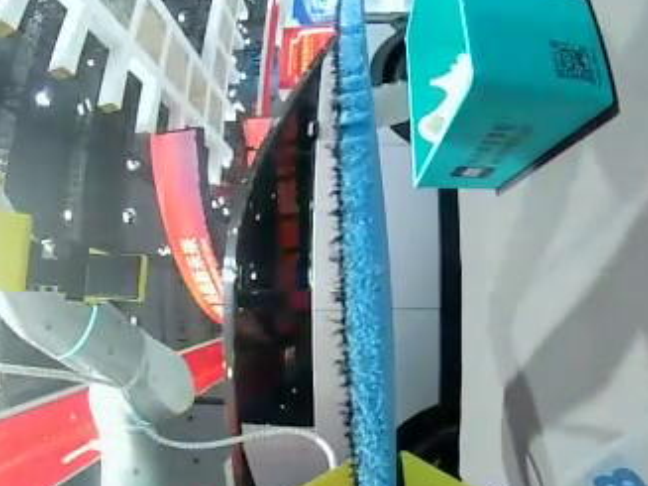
1. distance from camera to the point at (246, 246)? Report lengths in cm. Tell me briefly.
Roughly 264.3 centimetres.
2. Straight-line distance, the point at (284, 320) to the point at (456, 155)? Report lengths in cm. Tell me briefly.
Around 235.7 centimetres, point to point.
3. 850 centimetres — is the point at (155, 82) closer than that to the camera?
Yes
